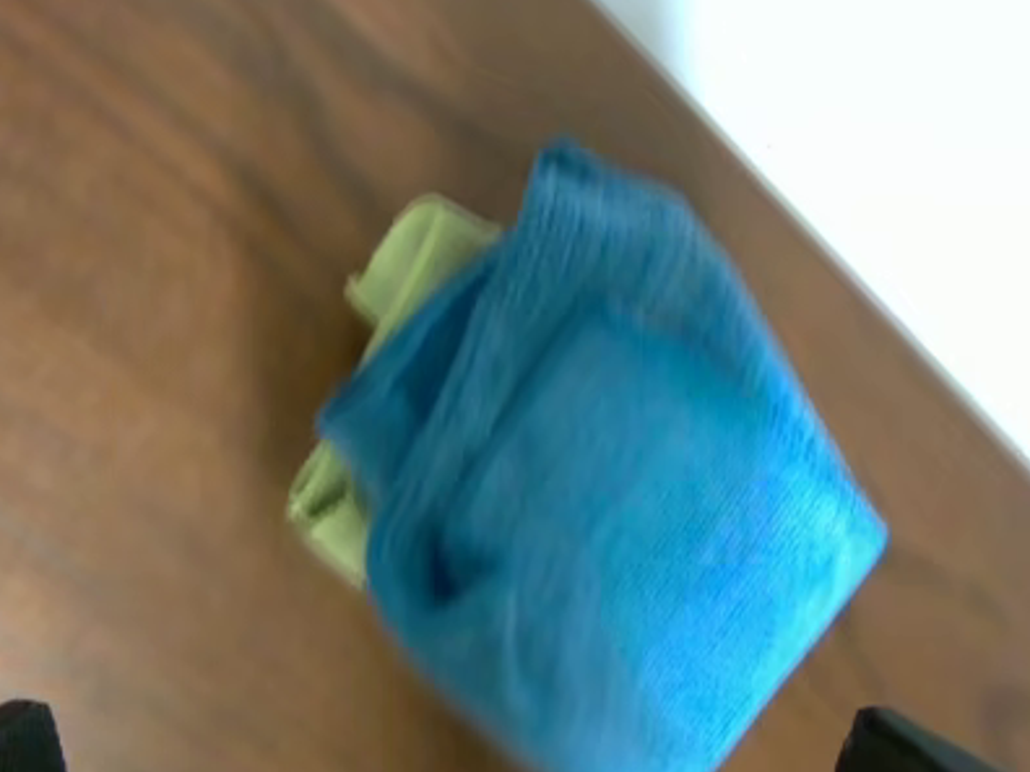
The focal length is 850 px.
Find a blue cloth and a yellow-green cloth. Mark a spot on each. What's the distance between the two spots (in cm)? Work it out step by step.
Blue cloth: at (628, 531), depth ≈ 21.5 cm
Yellow-green cloth: at (438, 237), depth ≈ 24.0 cm
Offset across the image ≈ 9.4 cm
Depth offset = 24.0 − 21.5 = 2.5 cm
Straight-line distance = √(offset across the image² + depth offset²) = √(9.4² + 2.5²) = 9.7 cm
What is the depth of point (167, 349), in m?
0.244
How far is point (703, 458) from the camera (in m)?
0.221
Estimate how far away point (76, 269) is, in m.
0.237
